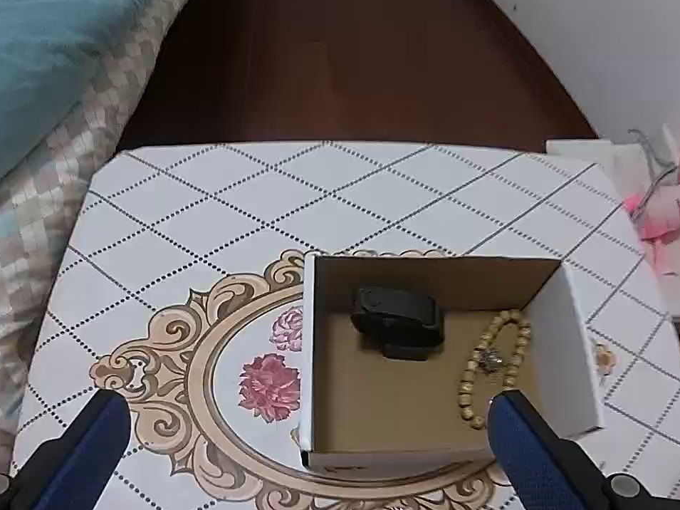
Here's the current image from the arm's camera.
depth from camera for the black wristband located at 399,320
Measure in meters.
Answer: 0.267 m
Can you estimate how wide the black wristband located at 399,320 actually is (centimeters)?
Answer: 6.2 cm
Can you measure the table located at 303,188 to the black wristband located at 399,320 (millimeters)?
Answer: 171 mm
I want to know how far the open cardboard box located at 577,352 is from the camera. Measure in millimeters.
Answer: 238 mm
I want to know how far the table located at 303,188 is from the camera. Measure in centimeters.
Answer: 38.9 cm
